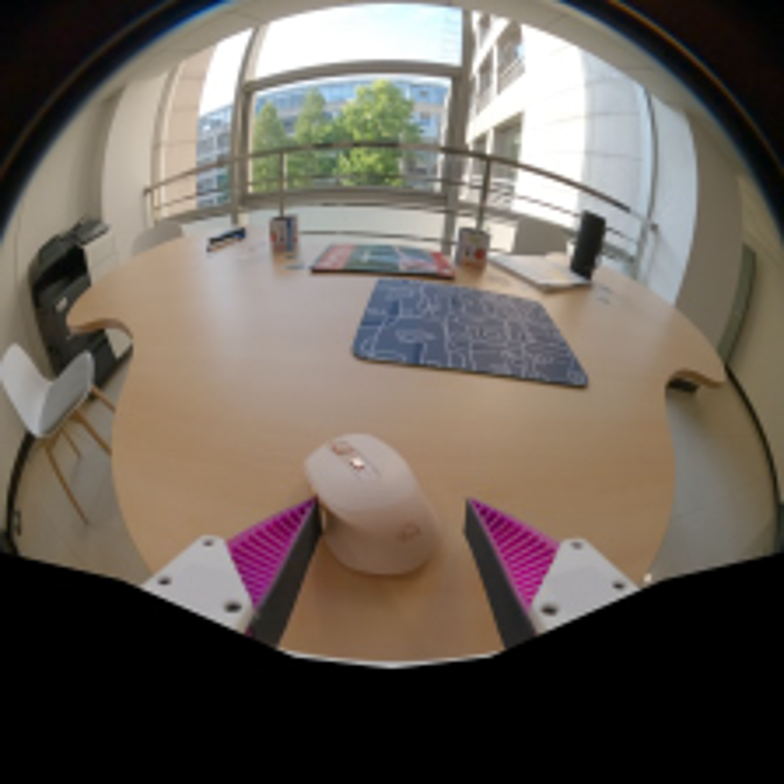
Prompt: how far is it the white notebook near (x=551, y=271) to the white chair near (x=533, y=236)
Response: Around 89.5 cm.

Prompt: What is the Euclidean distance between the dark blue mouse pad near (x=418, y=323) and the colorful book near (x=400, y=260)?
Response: Around 26.9 cm.

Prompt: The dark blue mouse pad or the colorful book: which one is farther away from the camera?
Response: The colorful book.

